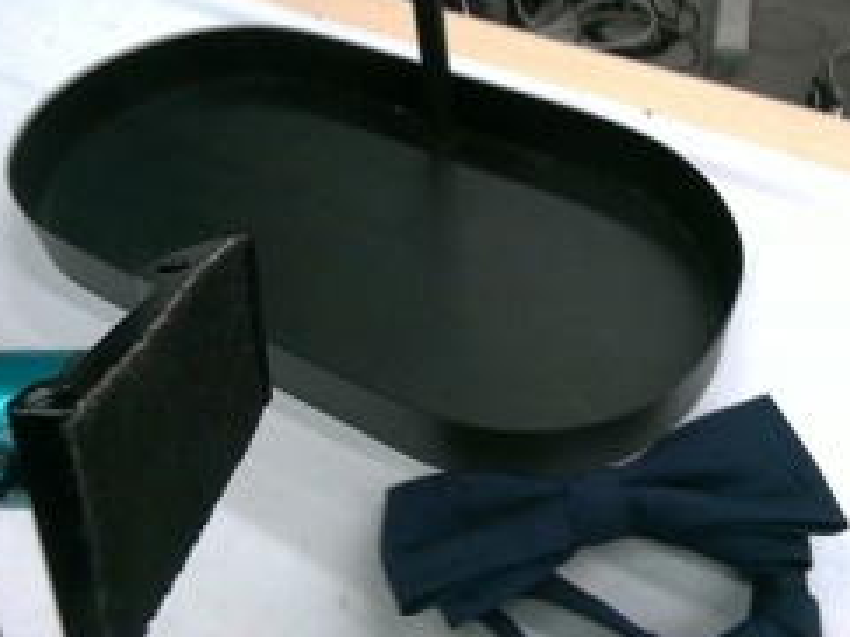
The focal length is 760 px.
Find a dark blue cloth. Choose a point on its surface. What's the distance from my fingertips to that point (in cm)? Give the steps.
Where the fingertips would meet: at (552, 288), depth ~ 11.2 cm
Dark blue cloth: at (722, 495), depth ~ 20.0 cm
Ahead = object depth - fingertip depth = 20.0 - 11.2 = 8.8 cm
Right of the fingertips ~ 5.2 cm
Down from the fingertips ~ 6.0 cm
Straight-line distance = sqrt(ahead**2 + right**2 + down**2) = sqrt(8.8**2 + 5.2**2 + 6.0**2) = 11.9 cm
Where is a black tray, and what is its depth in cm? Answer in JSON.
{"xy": [501, 271], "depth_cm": 29.3}
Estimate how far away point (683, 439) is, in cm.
21.4
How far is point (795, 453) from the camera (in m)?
0.209
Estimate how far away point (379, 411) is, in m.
0.226
